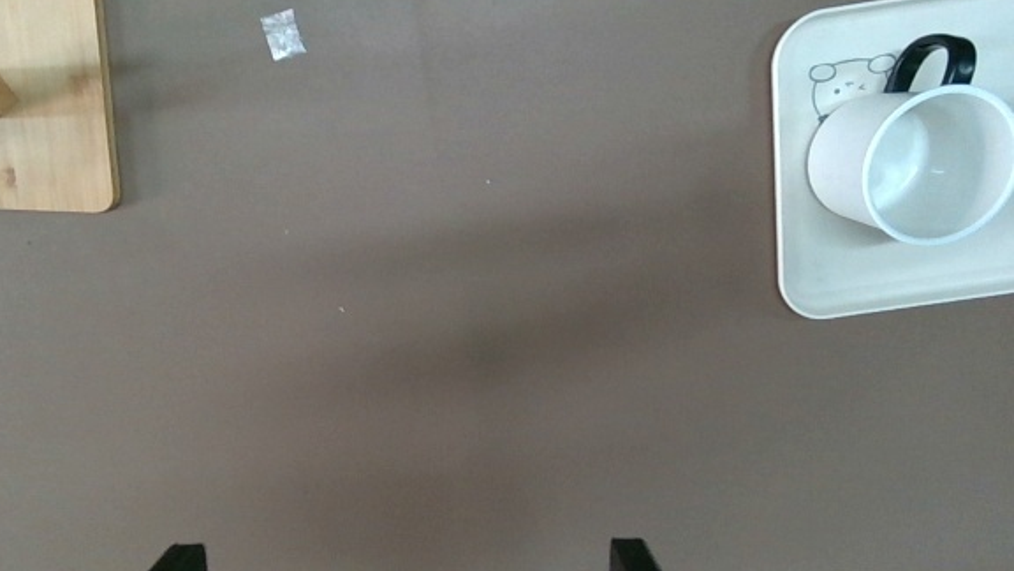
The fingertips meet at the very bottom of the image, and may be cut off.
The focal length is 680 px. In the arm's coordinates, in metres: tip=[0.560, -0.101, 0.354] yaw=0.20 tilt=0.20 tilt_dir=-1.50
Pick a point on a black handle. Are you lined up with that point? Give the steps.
Black handle: at (962, 51)
Where the gripper would land: (455, 243)
Gap right in the image ≈ 0.306 m
Gap up in the image ≈ 0.127 m
Image right, in the arm's axes = (cos(yaw), sin(yaw)) = (cos(0.20), sin(0.20)) = (0.980, 0.199)
Image up, in the arm's axes = (-sin(yaw), cos(yaw)) = (-0.199, 0.980)
Move = gap right × image right + gap up × image up = 0.306 × (0.980, 0.199) + 0.127 × (-0.199, 0.980) = (0.275, 0.185) m
Goal = tip + move = (0.560, -0.101) + (0.275, 0.185) = (0.835, 0.084) m
Length of the move = √(0.275² + 0.185²) = 0.331 m
Lined up (within 0.02 m)? 0.331 ≥ 0.02, so no
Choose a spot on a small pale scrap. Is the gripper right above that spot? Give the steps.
Small pale scrap: at (280, 27)
Where the gripper would land: (455, 243)
Gap right in the image ≈ -0.119 m
Gap up in the image ≈ 0.154 m
Image right, in the arm's axes = (cos(yaw), sin(yaw)) = (cos(0.20), sin(0.20)) = (0.980, 0.199)
Image up, in the arm's axes = (-sin(yaw), cos(yaw)) = (-0.199, 0.980)
Move = gap right × image right + gap up × image up = -0.119 × (0.980, 0.199) + 0.154 × (-0.199, 0.980) = (-0.147, 0.127) m
Goal = tip + move = (0.560, -0.101) + (-0.147, 0.127) = (0.413, 0.026) m
Length of the move = √((-0.147)² + 0.127²) = 0.194 m
Lined up (within 0.02 m)? 0.194 ≥ 0.02, so no
